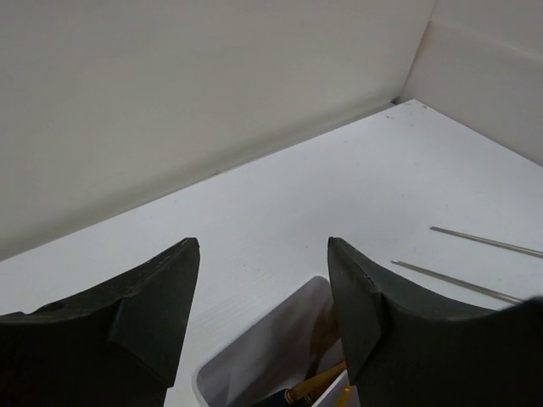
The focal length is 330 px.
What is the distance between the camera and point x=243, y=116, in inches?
Roughly 17.6 in.

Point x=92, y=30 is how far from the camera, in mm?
Around 269 mm.

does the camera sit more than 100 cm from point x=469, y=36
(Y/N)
N

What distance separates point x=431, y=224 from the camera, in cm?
Around 42.5 cm.

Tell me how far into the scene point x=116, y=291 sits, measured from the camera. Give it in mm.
About 85 mm from the camera.

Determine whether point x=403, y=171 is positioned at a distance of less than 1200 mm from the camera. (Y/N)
Y

